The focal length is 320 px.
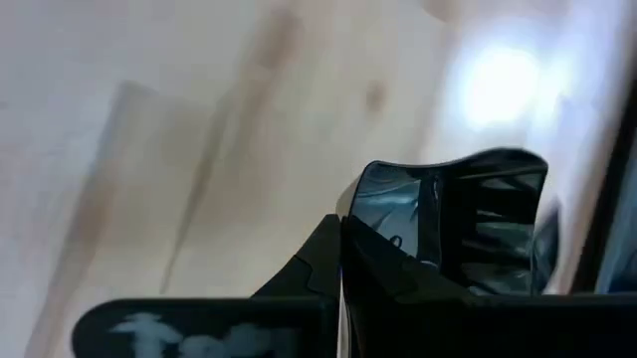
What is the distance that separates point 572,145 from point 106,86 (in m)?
0.357

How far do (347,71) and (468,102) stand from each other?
0.101 metres

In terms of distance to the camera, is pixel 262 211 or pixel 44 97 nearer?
pixel 44 97

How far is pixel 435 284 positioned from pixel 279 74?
0.452ft

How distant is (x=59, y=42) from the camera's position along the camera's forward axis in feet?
0.426

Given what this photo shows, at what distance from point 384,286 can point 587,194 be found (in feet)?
1.149

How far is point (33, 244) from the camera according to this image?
132 mm

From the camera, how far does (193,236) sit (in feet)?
0.522

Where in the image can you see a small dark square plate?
(453, 224)

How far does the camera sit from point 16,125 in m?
0.127

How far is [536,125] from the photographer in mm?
267

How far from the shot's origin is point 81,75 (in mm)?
134

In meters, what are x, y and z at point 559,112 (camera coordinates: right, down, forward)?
(0.212, -0.056, 0.279)

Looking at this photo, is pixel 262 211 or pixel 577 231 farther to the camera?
pixel 577 231

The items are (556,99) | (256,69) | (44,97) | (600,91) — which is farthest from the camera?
(600,91)

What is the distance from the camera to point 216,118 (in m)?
0.159

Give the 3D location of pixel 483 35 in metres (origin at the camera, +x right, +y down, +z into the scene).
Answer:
(0.120, -0.102, 0.231)

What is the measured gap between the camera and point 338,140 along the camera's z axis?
0.189 meters
